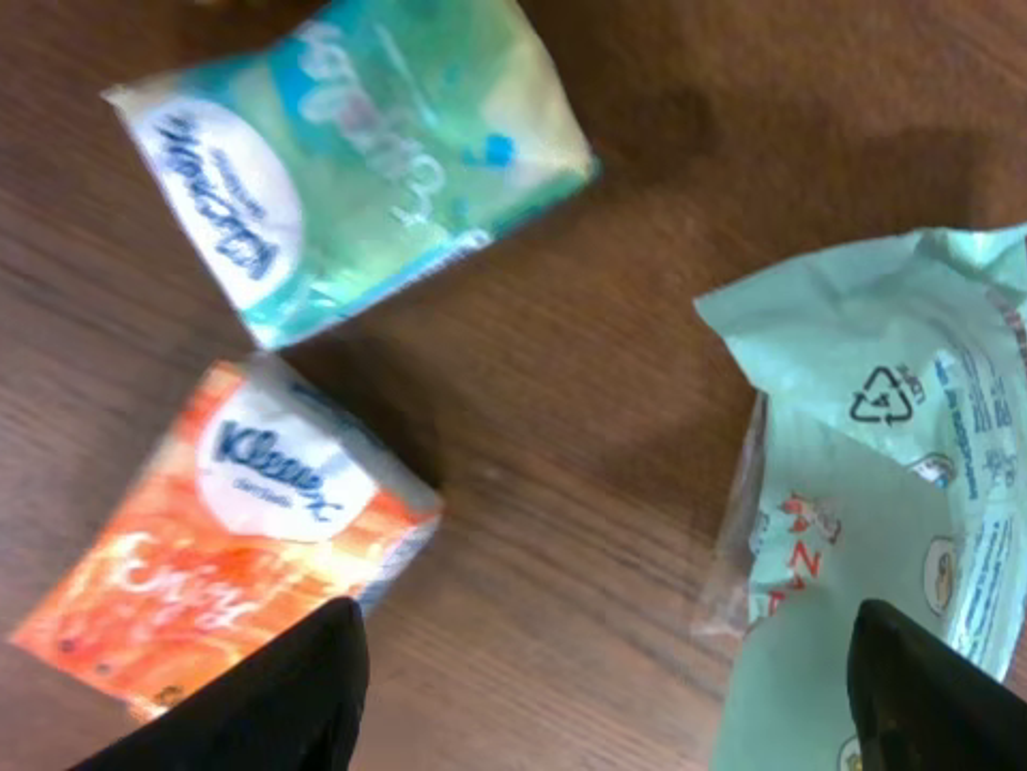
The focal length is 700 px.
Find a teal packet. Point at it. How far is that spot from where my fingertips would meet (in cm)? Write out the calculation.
Where the fingertips would meet: pixel (598, 638), depth: about 9.5 cm
Teal packet: pixel (356, 148), depth: about 11.9 cm
Forward = object depth - fingertip depth = 11.9 - 9.5 = 2.4 cm
Right of the fingertips: about -4.2 cm
Down from the fingertips: about -7.5 cm
Total distance = sqrt(forward^2 + right^2 + down^2) = sqrt(2.4^2 + (-4.2)^2 + (-7.5)^2) = 8.9 cm
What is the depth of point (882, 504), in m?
0.12
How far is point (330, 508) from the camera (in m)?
0.14
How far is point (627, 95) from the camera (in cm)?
15.0
